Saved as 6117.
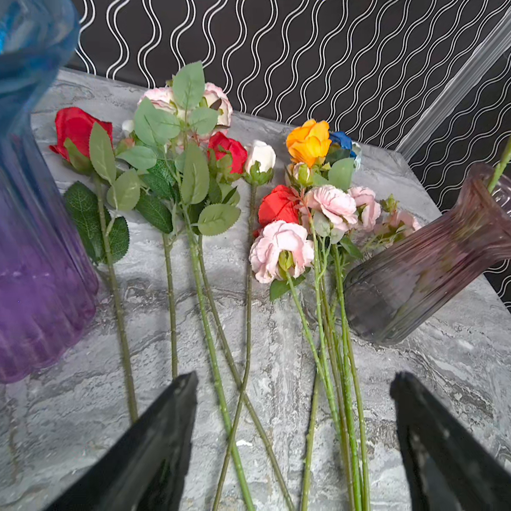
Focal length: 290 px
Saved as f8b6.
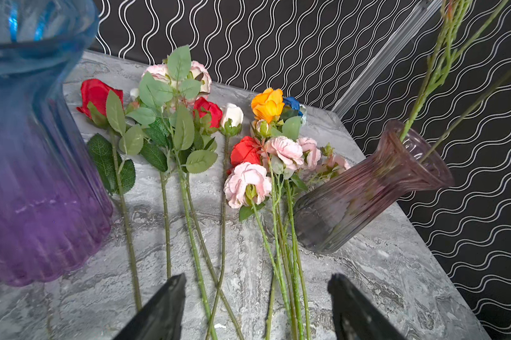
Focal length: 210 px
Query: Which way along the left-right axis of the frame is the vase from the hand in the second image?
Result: Right
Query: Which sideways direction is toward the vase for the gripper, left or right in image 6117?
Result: Right
